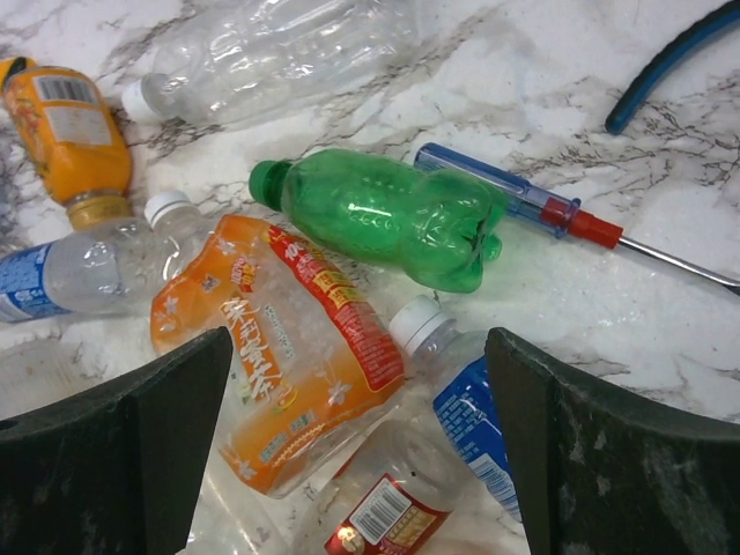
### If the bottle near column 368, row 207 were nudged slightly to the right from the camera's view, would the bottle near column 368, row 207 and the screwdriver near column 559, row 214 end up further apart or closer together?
Closer together.

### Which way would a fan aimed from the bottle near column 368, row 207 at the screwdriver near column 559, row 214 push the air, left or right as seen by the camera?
Right.

